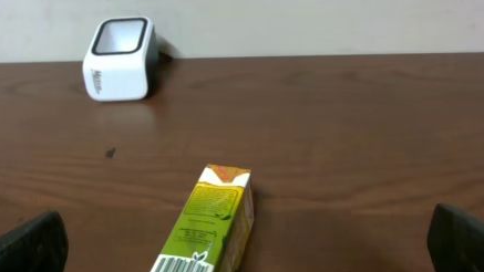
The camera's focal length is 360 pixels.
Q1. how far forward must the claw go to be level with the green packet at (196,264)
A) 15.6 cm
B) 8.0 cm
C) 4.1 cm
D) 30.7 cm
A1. B)

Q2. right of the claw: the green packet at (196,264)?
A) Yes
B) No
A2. B)

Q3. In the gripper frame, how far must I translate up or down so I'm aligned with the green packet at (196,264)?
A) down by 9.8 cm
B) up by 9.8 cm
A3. A)

